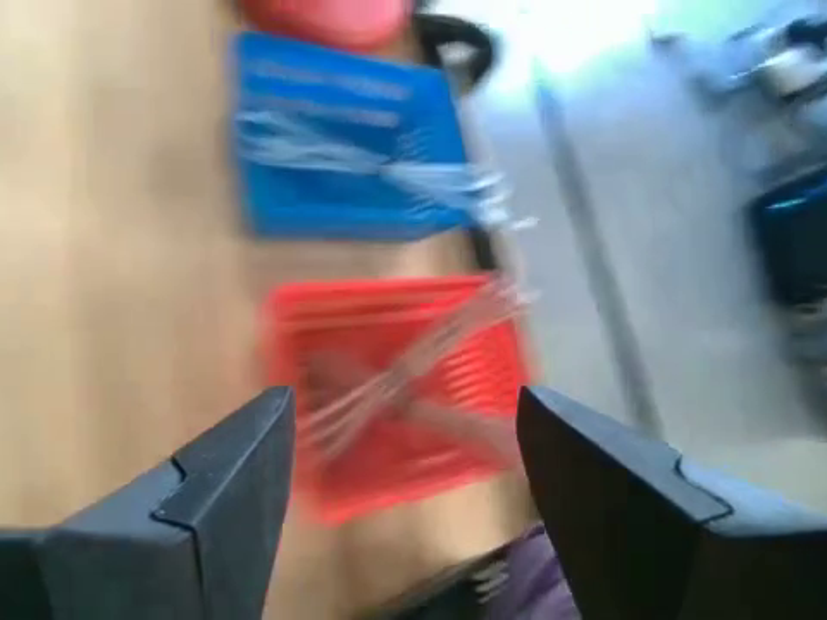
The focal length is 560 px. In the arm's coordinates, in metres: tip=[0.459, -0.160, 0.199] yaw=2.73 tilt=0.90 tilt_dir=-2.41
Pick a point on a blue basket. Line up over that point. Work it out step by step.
Blue basket: pixel (376, 104)
Going straight down, the gripper lands at: (193, 502)
Gap right in the picture ≈ 0.082 m
Gap up in the picture ≈ 0.258 m
Picture right, in the arm's axes = (cos(yaw), sin(yaw)) = (cos(2.73), sin(2.73)) = (-0.916, 0.400)
Picture up, in the arm's axes = (-sin(yaw), cos(yaw)) = (-0.400, -0.916)
Move = gap right × picture right + gap up × picture up = 0.082 × (-0.916, 0.400) + 0.258 × (-0.400, -0.916) = (-0.178, -0.204) m
Target = tip + move = (0.459, -0.160) + (-0.178, -0.204) = (0.281, -0.364) m
Distance to move = √((-0.178)² + (-0.204)²) = 0.271 m
Lined up before the move (within 0.02 m)? 0.271 ≥ 0.02, so no
